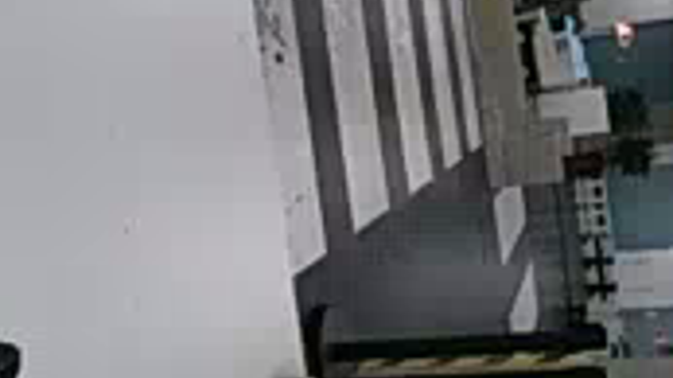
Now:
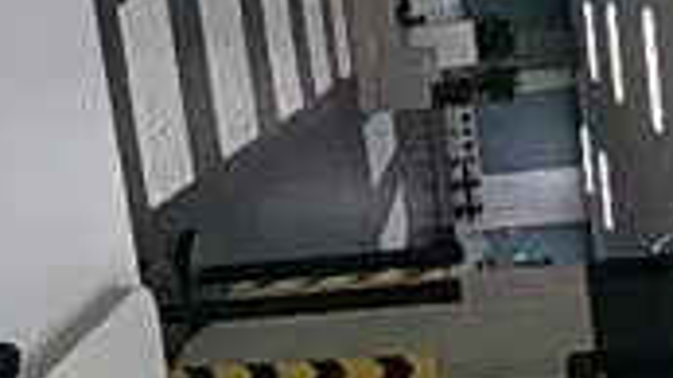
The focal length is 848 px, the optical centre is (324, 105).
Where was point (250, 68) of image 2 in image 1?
[381, 140]
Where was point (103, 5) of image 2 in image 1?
hidden
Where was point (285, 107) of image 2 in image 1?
[415, 180]
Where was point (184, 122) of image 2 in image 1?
[317, 195]
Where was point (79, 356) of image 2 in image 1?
out of view
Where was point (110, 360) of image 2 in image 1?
out of view
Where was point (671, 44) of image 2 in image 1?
out of view
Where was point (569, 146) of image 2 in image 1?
out of view
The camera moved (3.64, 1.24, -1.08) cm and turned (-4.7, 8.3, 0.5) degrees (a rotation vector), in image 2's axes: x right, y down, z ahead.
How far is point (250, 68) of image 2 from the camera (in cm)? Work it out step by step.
In image 1: (381, 140)
Lens distortion: small
Without the rotation = (381, 140) rotated by (4.7, -8.3, -0.5) degrees = (258, 70)
Disparity in x = 258 - 250 = 8 px, too small to triangulate
Depth ≈ 374.7 cm
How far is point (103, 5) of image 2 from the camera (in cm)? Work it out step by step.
In image 1: hidden, so can't triangulate
Depth ≈ 236.1 cm
